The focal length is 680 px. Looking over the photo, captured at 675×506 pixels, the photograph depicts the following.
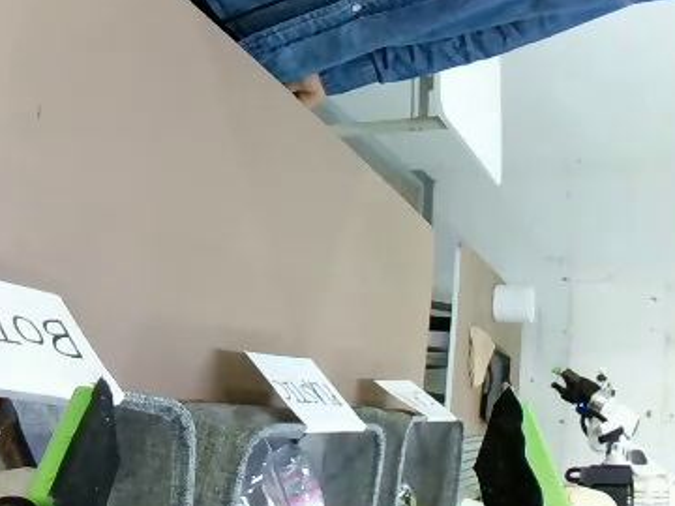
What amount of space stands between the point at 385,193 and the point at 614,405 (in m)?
1.463

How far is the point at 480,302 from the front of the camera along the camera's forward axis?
225.8 centimetres

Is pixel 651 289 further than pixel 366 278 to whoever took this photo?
Yes

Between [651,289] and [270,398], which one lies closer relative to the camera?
[270,398]

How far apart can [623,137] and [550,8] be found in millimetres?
3236

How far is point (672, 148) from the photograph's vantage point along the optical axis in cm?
352.9

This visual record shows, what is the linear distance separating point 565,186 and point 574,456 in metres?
1.572

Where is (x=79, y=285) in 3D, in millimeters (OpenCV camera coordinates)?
(-185, 24, 465)

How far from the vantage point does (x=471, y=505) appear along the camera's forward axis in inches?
79.90

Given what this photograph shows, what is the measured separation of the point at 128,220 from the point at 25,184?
0.351ft

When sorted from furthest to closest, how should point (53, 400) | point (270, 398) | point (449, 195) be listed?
point (449, 195) > point (270, 398) > point (53, 400)

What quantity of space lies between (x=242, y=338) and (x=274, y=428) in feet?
0.519

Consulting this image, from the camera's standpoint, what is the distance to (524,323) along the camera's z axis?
2561 mm

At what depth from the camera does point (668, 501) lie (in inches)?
29.26

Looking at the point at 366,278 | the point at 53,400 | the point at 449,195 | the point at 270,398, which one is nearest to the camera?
the point at 53,400

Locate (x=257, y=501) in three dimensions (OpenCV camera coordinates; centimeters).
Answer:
(-7.6, 25.1, 65.2)

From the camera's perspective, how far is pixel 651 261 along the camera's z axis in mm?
3598

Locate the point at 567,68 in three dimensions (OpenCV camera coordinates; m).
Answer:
(1.163, -0.906, 3.191)

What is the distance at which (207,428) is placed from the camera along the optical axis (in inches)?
20.08

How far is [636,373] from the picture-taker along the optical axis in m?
3.463

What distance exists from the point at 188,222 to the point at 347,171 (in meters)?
0.343

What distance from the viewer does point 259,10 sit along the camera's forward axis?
723mm

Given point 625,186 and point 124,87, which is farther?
point 625,186
